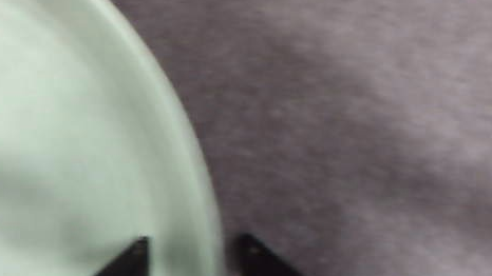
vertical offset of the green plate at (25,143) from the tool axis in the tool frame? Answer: 1.1 in up
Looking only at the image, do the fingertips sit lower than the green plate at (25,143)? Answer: yes
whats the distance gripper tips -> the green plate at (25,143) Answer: 2.2 in
